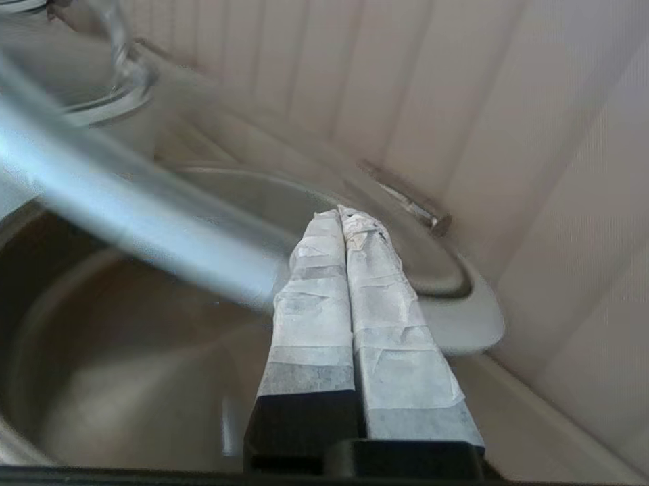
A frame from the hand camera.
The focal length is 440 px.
The z-distance from the camera to the point at (266, 84) is 55 cm.
The point at (646, 123) lies at roughly 28 cm from the camera.
As the crow flies, the point at (109, 391) to the point at (68, 291) is 10 cm.
Along the camera's viewing axis, the point at (549, 59) is 31 cm out.
Of the point at (218, 79) and the point at (111, 349), the one in front from the camera's view is the point at (111, 349).
Along the camera's viewing axis, the point at (109, 391) is 30 cm out.
The point at (68, 291) is at a depth of 35 cm.
The point at (266, 84) lies at a distance from the point at (549, 59) of about 35 cm.
